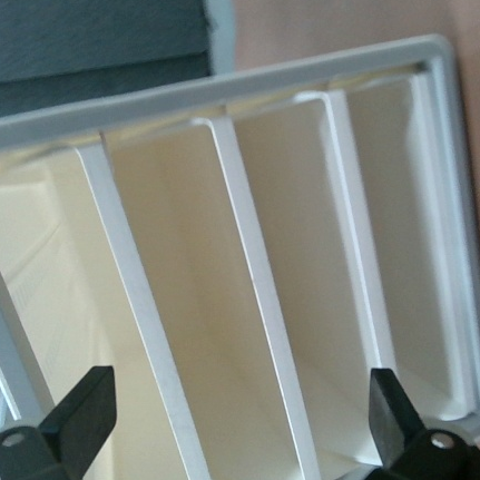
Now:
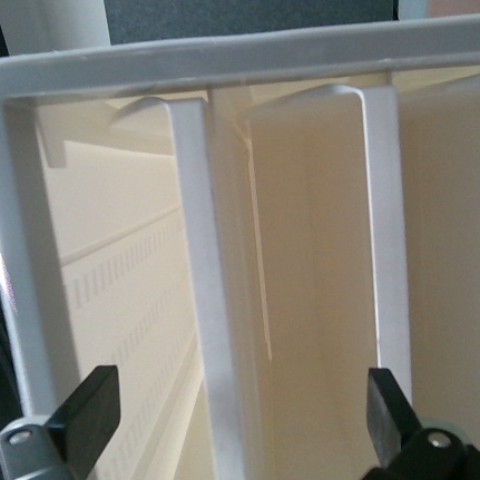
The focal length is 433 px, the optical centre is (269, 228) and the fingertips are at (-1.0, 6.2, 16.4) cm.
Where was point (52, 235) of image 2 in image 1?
out of view
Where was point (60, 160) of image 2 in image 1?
out of view
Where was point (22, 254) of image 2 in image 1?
out of view
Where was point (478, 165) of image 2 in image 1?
[292, 155]
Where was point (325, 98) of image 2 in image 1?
[185, 128]
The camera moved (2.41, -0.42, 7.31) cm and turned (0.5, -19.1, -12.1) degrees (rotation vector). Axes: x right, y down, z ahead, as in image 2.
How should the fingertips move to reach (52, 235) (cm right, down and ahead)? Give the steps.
In image 1: out of view, so can't triangulate
Depth ≈ 16.4 cm
Right of the camera = (x − centre x) × depth ÷ focal length = (52 − 269) × 16.4 ÷ 433 = -8.2 cm
Down from the camera = (y − centre y) × depth ÷ focal length = (235 − 228) × 16.4 ÷ 433 = 0.3 cm
Offset = (right, down, depth) − fingertips = (-8.2, 0.3, 16.4) − (-1.0, 6.2, 16.4) = (-7.2, -5.9, 0.0) cm
Would the fingertips close on that exact spot? no
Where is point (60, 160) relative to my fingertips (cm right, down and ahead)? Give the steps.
In image 1: out of view, so can't triangulate
Depth ≈ 17.8 cm
Right of the camera = (x − centre x) × depth ÷ focal length = (60 − 269) × 17.8 ÷ 433 = -8.6 cm
Down from the camera = (y − centre y) × depth ÷ focal length = (160 − 228) × 17.8 ÷ 433 = -2.8 cm
Offset = (right, down, depth) − fingertips = (-8.6, -2.8, 17.8) − (-1.0, 6.2, 16.4) = (-7.6, -9.0, 1.4) cm
Would the fingertips close on that exact spot? no
